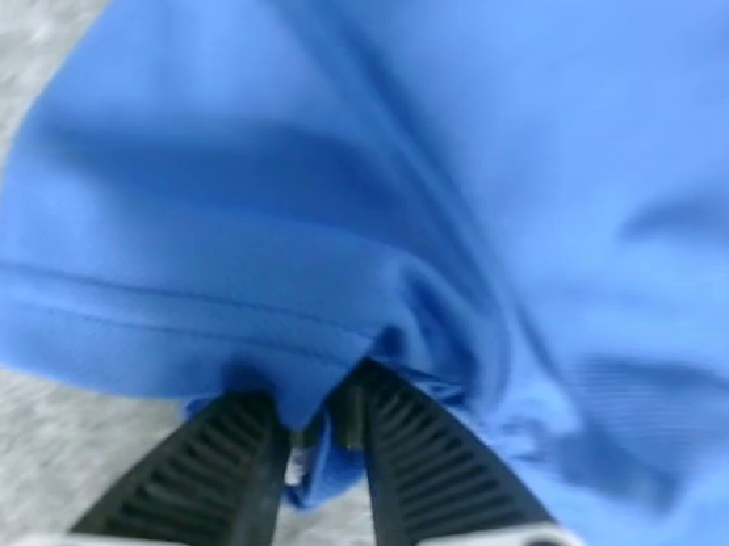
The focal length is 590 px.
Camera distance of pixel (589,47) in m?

0.142

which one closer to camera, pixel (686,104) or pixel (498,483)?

pixel (498,483)

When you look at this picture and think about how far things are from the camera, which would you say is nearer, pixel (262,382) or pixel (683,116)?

pixel (262,382)

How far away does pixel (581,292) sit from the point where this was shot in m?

0.140

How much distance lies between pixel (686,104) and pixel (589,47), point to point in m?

0.029

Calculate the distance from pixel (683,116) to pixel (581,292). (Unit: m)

0.052

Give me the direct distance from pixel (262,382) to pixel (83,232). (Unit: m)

0.048

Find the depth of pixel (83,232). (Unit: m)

0.125

